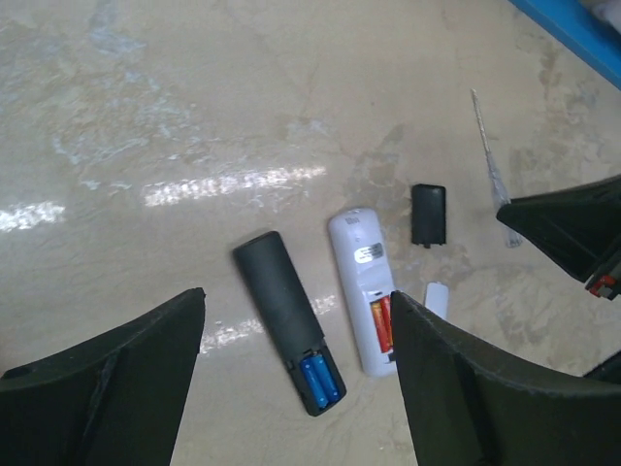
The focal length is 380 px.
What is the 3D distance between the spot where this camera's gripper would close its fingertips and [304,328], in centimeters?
14.9

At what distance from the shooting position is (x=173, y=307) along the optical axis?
12.0cm

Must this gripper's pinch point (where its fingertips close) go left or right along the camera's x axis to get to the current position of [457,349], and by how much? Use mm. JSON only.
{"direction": "right", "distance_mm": 41}

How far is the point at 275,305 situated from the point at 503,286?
10.51 inches

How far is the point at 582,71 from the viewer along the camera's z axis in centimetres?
48.2

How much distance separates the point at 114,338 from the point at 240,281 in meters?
0.189

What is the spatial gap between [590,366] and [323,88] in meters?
0.483

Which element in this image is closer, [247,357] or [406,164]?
[247,357]

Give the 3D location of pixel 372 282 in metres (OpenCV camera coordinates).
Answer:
(0.045, 0.037, 0.309)

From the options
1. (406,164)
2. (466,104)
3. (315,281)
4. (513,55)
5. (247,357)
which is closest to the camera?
(247,357)

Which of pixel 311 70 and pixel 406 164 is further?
pixel 406 164

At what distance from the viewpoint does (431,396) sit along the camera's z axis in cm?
9.8

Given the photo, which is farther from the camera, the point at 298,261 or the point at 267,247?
the point at 298,261

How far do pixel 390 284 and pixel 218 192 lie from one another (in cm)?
15.8

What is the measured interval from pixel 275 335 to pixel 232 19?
0.239 metres

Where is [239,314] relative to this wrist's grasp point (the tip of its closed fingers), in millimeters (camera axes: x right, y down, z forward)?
(-50, 34, 133)

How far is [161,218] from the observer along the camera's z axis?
0.847 ft

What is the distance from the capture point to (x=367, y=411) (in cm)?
33.0

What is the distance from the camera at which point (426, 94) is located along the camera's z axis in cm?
36.5

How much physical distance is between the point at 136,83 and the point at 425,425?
26.3cm

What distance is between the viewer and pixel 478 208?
394mm

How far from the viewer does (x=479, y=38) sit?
39.9 centimetres

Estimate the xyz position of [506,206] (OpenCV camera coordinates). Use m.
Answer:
(0.154, -0.024, 0.306)

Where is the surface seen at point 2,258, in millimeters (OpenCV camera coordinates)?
(-185, 13, 219)

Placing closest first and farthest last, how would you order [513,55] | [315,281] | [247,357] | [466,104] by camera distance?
[247,357], [315,281], [466,104], [513,55]

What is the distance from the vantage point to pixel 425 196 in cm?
35.4

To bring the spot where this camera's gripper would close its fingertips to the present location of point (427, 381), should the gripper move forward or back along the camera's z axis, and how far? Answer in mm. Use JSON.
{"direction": "back", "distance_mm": 47}
